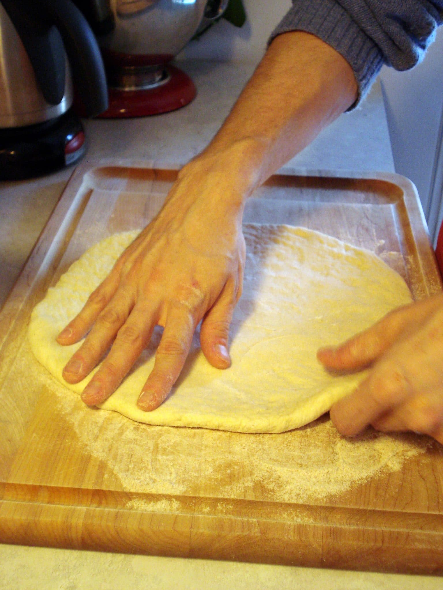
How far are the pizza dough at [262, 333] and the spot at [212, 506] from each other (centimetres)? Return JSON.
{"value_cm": 14.3}

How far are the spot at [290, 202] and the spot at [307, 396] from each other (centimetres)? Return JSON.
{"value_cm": 24.7}

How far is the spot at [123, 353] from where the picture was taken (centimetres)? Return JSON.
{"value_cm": 54.0}

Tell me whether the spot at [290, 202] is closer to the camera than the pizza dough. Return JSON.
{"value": false}

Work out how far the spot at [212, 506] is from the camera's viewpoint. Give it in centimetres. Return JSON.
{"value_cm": 49.0}

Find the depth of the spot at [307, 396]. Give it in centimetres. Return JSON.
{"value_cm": 54.0}

